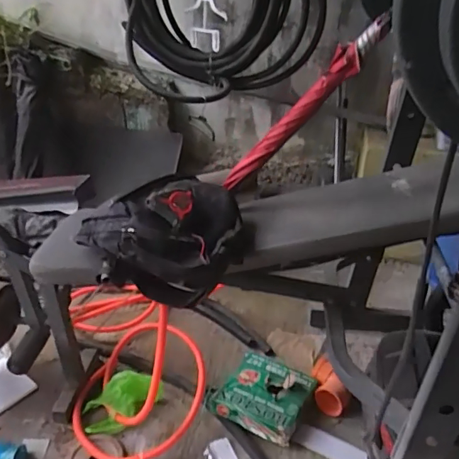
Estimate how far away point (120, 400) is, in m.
1.39
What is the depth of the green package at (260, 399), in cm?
147.9
